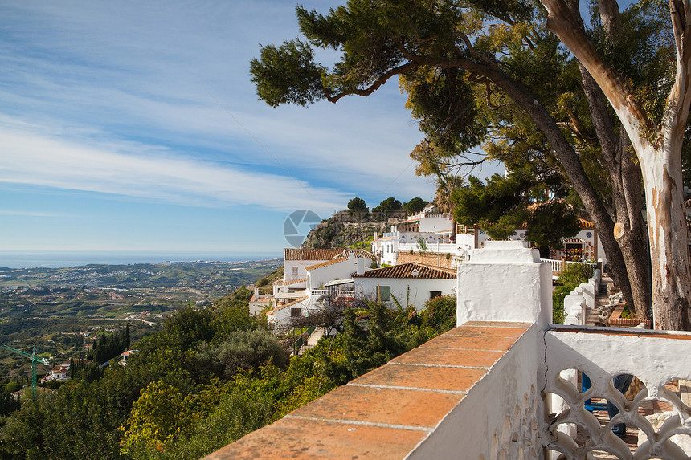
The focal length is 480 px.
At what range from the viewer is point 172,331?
21.0 metres

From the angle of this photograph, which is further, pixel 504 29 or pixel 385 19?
pixel 504 29

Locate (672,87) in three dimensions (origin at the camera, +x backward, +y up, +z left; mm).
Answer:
(-6188, 1858, -4242)

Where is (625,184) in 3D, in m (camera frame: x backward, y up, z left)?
(-7.04, 0.68, -4.14)

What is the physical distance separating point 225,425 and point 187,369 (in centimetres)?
927

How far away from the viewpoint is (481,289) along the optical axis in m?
2.81

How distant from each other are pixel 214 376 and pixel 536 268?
16.3 metres

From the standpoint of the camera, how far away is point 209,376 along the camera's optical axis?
17.1 metres

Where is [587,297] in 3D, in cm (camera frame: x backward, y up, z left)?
(-1164, -165, -592)

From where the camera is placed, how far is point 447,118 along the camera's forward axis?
984 cm

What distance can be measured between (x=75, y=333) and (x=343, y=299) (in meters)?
42.4

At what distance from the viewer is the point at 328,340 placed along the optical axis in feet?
66.5

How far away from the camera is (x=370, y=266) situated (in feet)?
117

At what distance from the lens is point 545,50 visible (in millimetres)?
9062

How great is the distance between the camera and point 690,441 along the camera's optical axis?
3053mm

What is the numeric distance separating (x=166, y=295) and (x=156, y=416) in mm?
71043

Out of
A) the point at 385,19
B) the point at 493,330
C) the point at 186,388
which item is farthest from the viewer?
the point at 186,388

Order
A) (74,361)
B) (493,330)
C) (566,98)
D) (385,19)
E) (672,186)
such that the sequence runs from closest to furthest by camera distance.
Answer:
(493,330), (672,186), (385,19), (566,98), (74,361)

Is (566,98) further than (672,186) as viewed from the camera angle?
Yes

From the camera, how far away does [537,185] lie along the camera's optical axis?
10.7m

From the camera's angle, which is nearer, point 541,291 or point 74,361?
point 541,291

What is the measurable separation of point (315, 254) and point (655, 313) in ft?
138

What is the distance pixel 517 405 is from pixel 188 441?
878 cm
